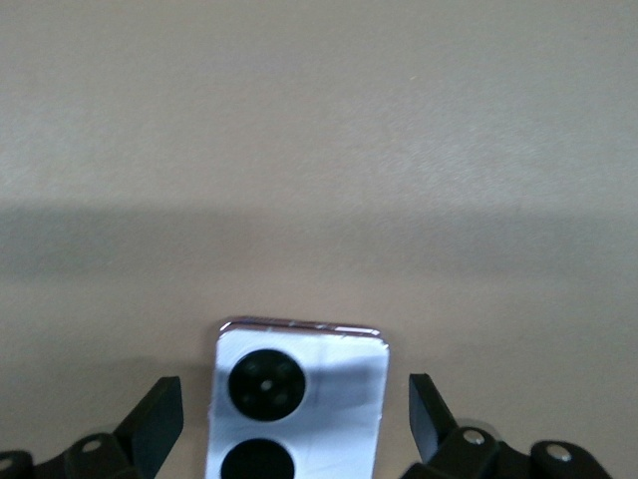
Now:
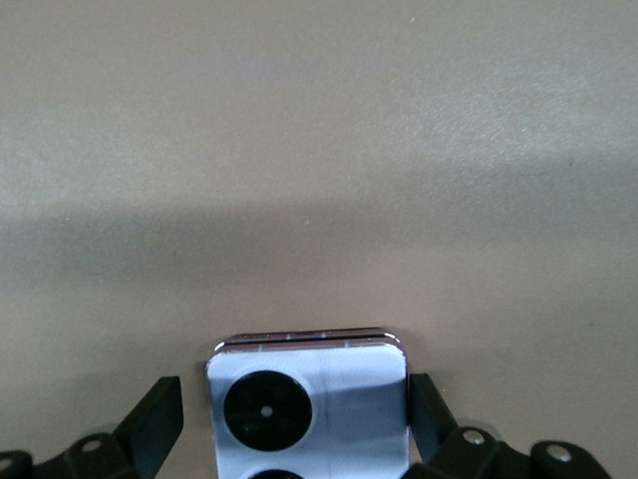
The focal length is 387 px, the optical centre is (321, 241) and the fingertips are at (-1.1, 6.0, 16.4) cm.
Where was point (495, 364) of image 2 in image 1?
[463, 363]
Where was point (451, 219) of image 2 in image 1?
[425, 241]
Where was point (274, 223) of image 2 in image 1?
[278, 228]
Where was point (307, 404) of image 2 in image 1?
[302, 382]
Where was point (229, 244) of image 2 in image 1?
[235, 243]
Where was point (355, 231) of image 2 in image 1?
[347, 242]
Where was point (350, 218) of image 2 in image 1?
[344, 231]
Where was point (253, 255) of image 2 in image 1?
[257, 254]
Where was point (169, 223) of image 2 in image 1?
[176, 220]
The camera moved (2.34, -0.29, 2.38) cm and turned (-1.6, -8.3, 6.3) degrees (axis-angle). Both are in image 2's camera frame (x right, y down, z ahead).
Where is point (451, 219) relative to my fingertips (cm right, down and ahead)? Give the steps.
Match in image 1: (425, 241)
Lens distortion: small
Without the rotation = (425, 241) rotated by (1.6, 8.3, -6.3) degrees = (487, 215)
Shift in x = 487 - 451 = 36 px
Pixels from centre = 487 - 321 = 166 px
Depth = (focal length * move right - pixels from centre * move ahead) / shift = (387 * 2.34 - 166 * 2.38) / 36 = (905.58 - 395.08) / 36 = 510.5 / 36 = 14.2 cm
Right of the camera = (x - centre x) * depth / focal length = (451 - 321) * 14.2 / 387 = 4.8 cm
Down from the camera = (y - centre y) * depth / focal length = (219 - 241) * 14.2 / 387 = -0.8 cm
From the fingertips = (right, down, depth) - fingertips = (4.8, -0.8, 14.2) - (-1.1, 6.0, 16.4) = (5.9, -6.8, -2.2) cm
Would closing now pinch that exact spot? no
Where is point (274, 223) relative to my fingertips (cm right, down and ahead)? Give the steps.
Match in image 1: (278, 228)
Lens distortion: small
Without the rotation = (278, 228) rotated by (1.6, 8.3, -6.3) degrees = (332, 219)
Shift in x = 332 - 274 = 58 px
Pixels from centre = 332 - 321 = 11 px
Depth = (focal length * move right - pixels from centre * move ahead) / shift = (387 * 2.34 - 11 * 2.38) / 58 = (905.58 - 26.18) / 58 = 879.4 / 58 = 15.2 cm
Right of the camera = (x - centre x) * depth / focal length = (274 - 321) * 15.2 / 387 = -1.8 cm
Down from the camera = (y - centre y) * depth / focal length = (223 - 241) * 15.2 / 387 = -0.7 cm
From the fingertips = (right, down, depth) - fingertips = (-1.8, -0.7, 15.2) - (-1.1, 6.0, 16.4) = (-0.7, -6.7, -1.2) cm
Would closing now pinch that exact spot? no
